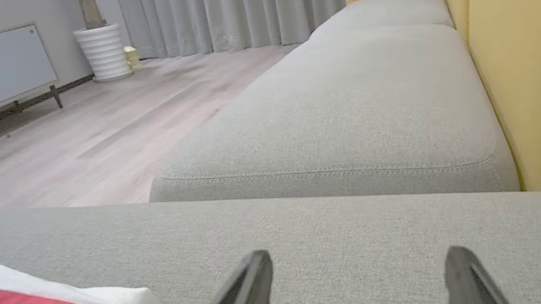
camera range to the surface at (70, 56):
141.9 in
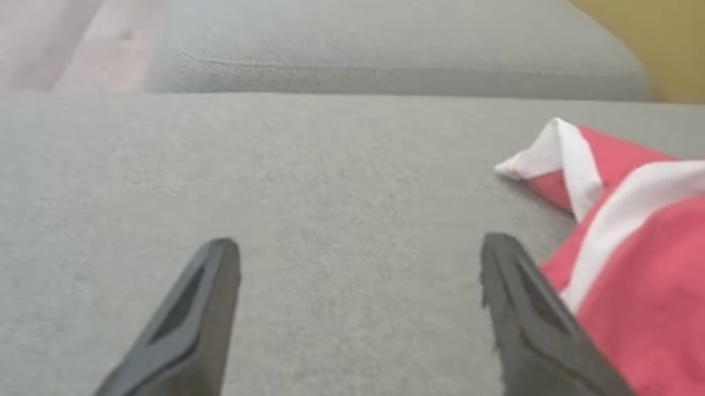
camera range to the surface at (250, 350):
9.2 in
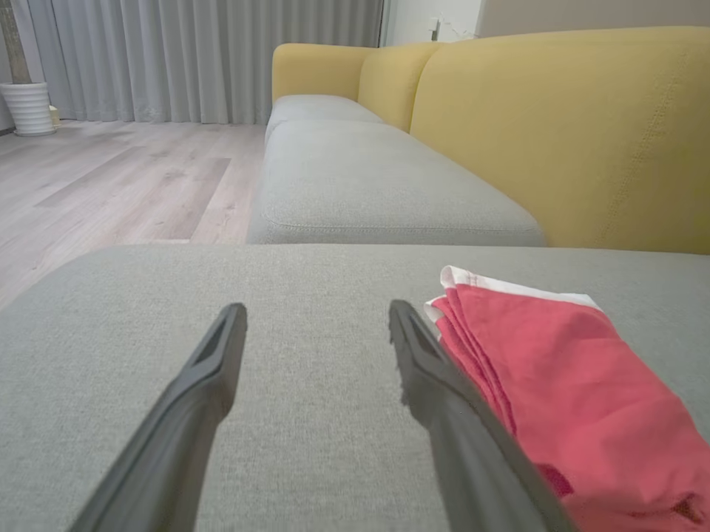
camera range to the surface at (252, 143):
109.0 in
